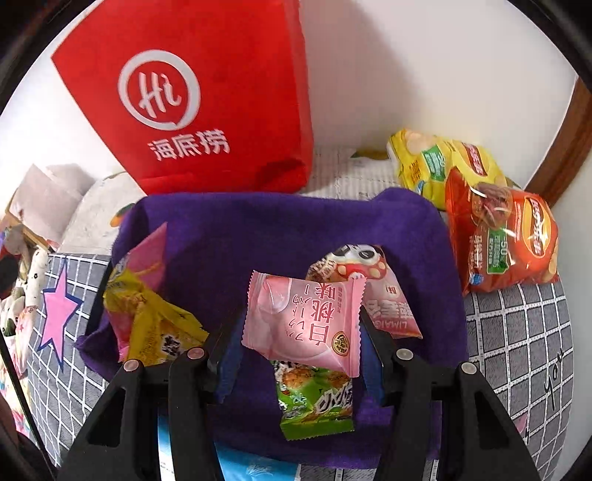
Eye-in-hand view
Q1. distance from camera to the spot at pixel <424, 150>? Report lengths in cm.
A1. In camera coordinates, the spot at pixel <424, 150> has a depth of 20.2 centimetres.

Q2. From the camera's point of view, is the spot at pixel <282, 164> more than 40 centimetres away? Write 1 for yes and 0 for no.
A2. 0

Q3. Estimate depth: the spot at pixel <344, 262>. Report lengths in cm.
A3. The spot at pixel <344, 262> sits 15.3 centimetres from the camera.

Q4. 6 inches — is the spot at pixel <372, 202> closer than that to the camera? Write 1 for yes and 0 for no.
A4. 0

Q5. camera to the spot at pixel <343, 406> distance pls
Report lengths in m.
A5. Relative to the camera, the spot at pixel <343, 406> sits at a depth of 0.113 metres.

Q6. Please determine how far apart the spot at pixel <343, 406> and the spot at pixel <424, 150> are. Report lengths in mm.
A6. The spot at pixel <343, 406> and the spot at pixel <424, 150> are 246 millimetres apart.

